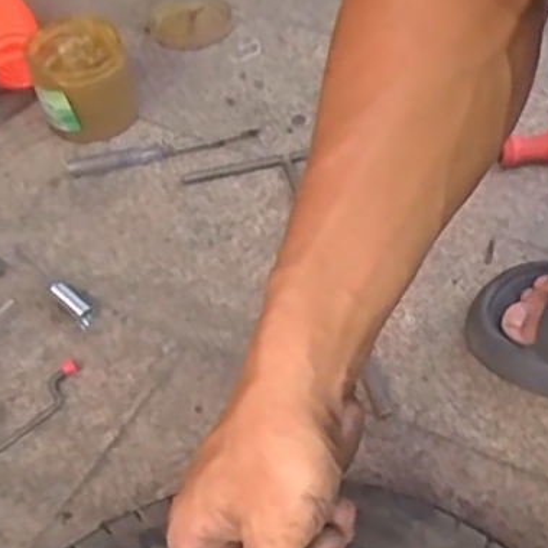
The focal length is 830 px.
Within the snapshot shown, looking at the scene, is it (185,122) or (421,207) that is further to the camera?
(185,122)

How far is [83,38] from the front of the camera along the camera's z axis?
0.771 m

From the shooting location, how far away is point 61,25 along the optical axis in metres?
0.762

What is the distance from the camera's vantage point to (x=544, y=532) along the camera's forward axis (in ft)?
1.604

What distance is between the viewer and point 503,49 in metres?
0.344

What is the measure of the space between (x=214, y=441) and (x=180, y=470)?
0.221 m

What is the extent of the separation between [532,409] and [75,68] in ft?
1.613

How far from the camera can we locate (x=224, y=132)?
2.530ft

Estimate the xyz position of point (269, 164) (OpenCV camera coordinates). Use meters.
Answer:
(-0.002, -0.094, 0.734)

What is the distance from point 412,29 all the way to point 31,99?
54.7 centimetres

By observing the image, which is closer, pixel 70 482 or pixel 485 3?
pixel 485 3

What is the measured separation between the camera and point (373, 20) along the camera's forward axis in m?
0.344

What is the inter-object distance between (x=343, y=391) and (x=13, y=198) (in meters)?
0.457

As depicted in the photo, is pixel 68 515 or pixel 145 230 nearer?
pixel 68 515

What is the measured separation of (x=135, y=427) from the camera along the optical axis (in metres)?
0.567

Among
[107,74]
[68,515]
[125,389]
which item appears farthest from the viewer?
[107,74]

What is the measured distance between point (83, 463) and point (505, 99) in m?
0.358

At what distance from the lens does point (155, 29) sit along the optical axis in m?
0.877

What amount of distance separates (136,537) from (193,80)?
0.501 m

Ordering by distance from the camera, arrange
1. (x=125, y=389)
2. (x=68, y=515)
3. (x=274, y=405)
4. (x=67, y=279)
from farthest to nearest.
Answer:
(x=67, y=279)
(x=125, y=389)
(x=68, y=515)
(x=274, y=405)

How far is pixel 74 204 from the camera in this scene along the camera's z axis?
2.331 ft

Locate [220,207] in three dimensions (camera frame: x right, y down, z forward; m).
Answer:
(-0.043, -0.054, 0.705)

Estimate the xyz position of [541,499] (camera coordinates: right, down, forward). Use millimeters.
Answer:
(171, 144, 505)
